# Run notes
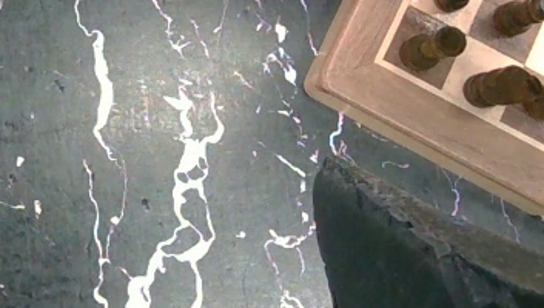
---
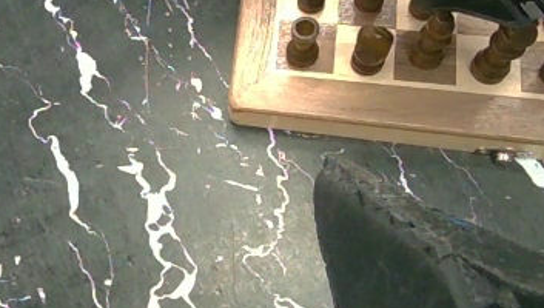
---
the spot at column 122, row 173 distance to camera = 374 mm
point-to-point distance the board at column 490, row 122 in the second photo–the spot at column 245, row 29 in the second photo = 132 mm
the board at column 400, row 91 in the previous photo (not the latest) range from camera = 325 mm
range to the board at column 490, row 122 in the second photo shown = 360 mm
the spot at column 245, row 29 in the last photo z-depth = 374 mm
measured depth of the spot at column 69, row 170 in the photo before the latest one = 310 mm
